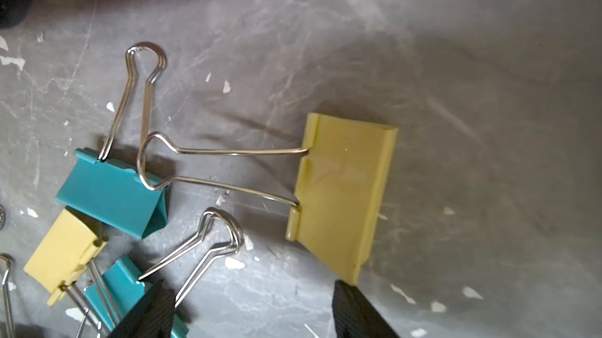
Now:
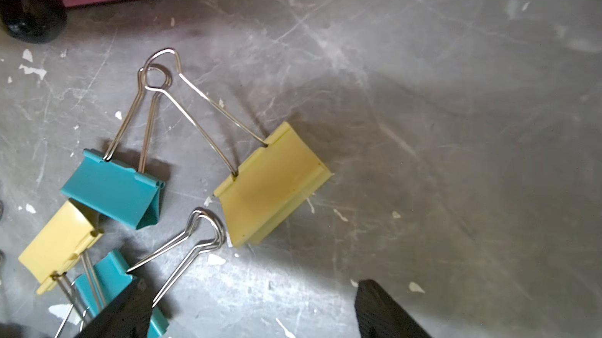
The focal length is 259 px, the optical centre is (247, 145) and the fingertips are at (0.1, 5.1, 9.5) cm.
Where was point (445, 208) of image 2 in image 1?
[514, 202]
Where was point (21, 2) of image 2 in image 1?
out of view
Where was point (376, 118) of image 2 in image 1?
[425, 93]
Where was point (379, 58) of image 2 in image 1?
[430, 13]
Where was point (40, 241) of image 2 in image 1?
[43, 251]
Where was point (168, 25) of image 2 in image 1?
out of view
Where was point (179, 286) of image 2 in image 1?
[196, 291]
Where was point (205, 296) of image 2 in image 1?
[226, 301]
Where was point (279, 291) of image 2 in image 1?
[307, 297]
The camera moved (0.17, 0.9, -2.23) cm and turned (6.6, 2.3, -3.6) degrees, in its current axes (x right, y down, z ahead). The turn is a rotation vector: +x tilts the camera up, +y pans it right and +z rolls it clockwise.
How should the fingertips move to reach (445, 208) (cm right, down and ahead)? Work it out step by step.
Match in image 1: (514, 202)
Lens distortion: small
With the camera's turn undone = (514, 202) rotated by (-6.6, -2.3, 3.6) degrees = (497, 248)
Disparity in x = 497 - 445 = 52 px
Pixels from centre = 497 - 247 = 250 px
Depth = (focal length * move right - pixels from centre * move ahead) / disparity = (259 * 0.17 - 250 * (-2.23)) / 52 = (44.03 - (-557.5)) / 52 = 601.53 / 52 = 11.6 cm
Right of the camera ~ 8.9 cm
Down from the camera ~ 2.6 cm
Offset = (right, down, depth) - fingertips = (8.9, 2.6, 11.6) - (0.1, 5.1, 9.5) = (8.8, -2.5, 2.1) cm
If I closed now, would that point be between the fingertips? no
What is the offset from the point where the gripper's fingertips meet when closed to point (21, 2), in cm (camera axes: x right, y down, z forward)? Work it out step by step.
Match in image 1: out of view, so can't triangulate
Depth ~ 11.7 cm
Right of the camera ~ -10.3 cm
Down from the camera ~ -6.1 cm
Offset = (right, down, depth) - fingertips = (-10.3, -6.1, 11.7) - (0.1, 5.1, 9.5) = (-10.4, -11.2, 2.2) cm
If I closed now, would that point be between the fingertips? no
